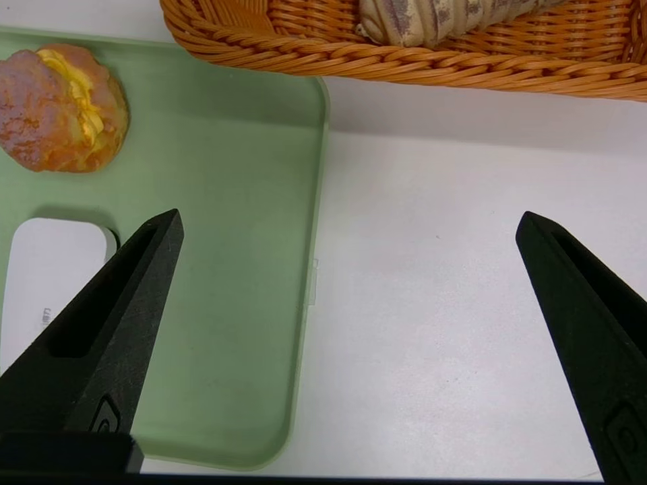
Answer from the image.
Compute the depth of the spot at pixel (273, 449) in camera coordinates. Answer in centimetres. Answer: 29 cm.
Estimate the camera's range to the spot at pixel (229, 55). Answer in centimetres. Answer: 20 cm.
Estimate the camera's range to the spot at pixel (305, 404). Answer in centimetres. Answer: 29 cm.
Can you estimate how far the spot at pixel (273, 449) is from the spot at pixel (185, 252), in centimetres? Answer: 14 cm.
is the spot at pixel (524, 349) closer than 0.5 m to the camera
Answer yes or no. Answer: Yes.
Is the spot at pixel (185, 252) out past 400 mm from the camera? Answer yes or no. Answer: No.
